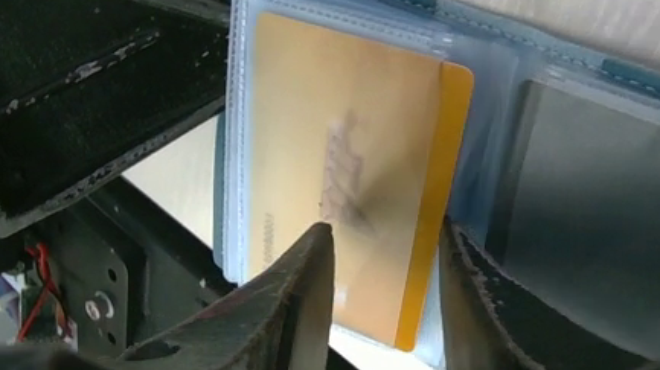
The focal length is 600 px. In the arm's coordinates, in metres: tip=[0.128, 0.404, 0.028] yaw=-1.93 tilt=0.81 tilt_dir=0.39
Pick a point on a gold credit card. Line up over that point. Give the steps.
Gold credit card: at (357, 118)
Spot straight below the gripper: (390, 231)
Error right in the image ≈ -0.008 m
Error up in the image ≈ 0.029 m
Image right, in the arm's axes = (cos(yaw), sin(yaw)) = (cos(-1.93), sin(-1.93)) = (-0.352, -0.936)
Image up, in the arm's axes = (-sin(yaw), cos(yaw)) = (0.936, -0.352)
Move = error right × image right + error up × image up = -0.008 × (-0.352, -0.936) + 0.029 × (0.936, -0.352) = (0.030, -0.003) m
New position = tip + move = (0.128, 0.404) + (0.030, -0.003) = (0.158, 0.401) m
Length of the move = √(0.030² + (-0.003)²) = 0.030 m
Lined up before the move (within 0.02 m)? 0.030 ≥ 0.02, so no
